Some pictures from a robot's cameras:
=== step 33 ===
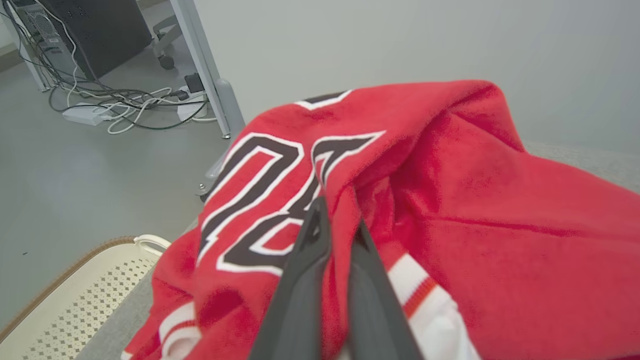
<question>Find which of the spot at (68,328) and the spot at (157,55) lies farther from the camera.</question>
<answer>the spot at (157,55)</answer>
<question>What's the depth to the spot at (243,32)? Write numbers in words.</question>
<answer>twenty-four inches</answer>
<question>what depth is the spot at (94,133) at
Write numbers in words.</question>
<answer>forty-nine inches</answer>
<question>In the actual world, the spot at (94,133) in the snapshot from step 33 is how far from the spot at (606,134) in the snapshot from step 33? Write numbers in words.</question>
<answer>sixty-two inches</answer>
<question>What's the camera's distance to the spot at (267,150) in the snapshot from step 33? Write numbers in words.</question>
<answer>five inches</answer>
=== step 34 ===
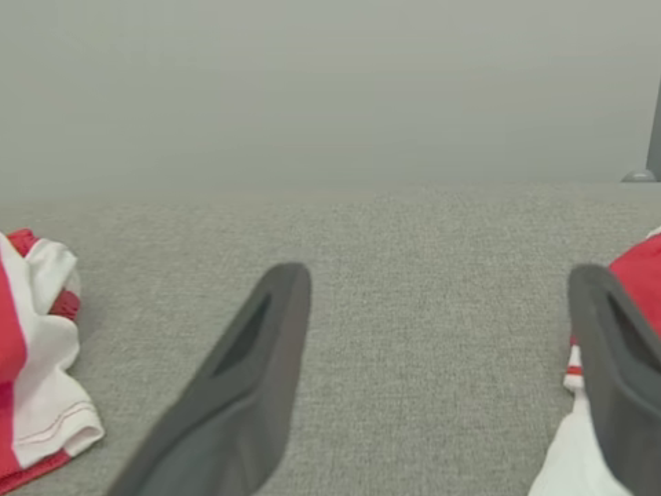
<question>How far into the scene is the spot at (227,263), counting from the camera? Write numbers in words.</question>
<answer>fourteen inches</answer>
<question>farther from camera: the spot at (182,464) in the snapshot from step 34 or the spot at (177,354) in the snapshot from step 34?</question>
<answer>the spot at (177,354) in the snapshot from step 34</answer>
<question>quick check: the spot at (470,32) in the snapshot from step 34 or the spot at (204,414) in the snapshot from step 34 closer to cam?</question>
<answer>the spot at (204,414) in the snapshot from step 34</answer>
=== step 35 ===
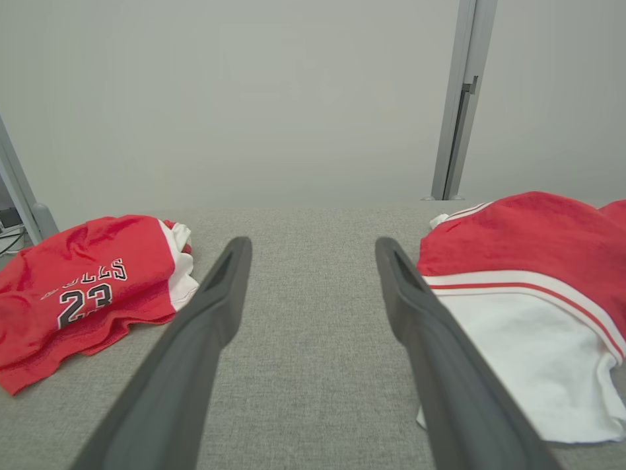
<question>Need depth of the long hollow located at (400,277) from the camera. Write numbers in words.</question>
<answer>three inches</answer>
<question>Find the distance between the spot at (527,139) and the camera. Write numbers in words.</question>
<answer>twenty-six inches</answer>
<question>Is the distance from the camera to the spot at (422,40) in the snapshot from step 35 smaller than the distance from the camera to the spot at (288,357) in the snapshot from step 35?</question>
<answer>no</answer>
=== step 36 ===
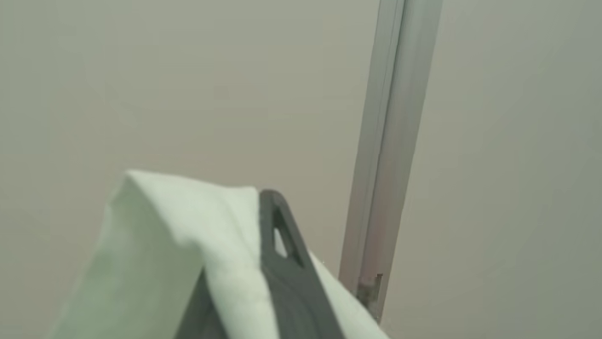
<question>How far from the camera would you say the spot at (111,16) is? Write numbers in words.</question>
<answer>twelve inches</answer>
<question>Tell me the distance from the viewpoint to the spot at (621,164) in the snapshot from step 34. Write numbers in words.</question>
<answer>twenty-seven inches</answer>
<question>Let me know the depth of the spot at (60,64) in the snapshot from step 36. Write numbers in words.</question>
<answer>twelve inches</answer>
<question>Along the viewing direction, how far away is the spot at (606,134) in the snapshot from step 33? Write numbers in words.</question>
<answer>seventeen inches</answer>
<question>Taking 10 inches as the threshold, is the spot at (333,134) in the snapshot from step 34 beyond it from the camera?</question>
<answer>yes</answer>
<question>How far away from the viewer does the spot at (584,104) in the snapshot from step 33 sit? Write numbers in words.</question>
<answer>seventeen inches</answer>
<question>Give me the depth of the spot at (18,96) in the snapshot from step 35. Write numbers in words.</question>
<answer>twenty-six inches</answer>
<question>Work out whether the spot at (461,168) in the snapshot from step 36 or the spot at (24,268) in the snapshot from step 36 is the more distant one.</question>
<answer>the spot at (461,168) in the snapshot from step 36</answer>
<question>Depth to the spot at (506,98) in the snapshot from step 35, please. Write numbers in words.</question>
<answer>twenty-five inches</answer>
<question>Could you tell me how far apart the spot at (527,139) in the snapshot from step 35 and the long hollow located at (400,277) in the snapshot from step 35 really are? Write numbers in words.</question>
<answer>thirty inches</answer>
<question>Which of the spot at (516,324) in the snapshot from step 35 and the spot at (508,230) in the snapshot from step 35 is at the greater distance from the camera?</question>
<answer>the spot at (508,230) in the snapshot from step 35</answer>
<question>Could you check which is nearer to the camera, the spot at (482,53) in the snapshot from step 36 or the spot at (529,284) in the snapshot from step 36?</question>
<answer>the spot at (482,53) in the snapshot from step 36</answer>
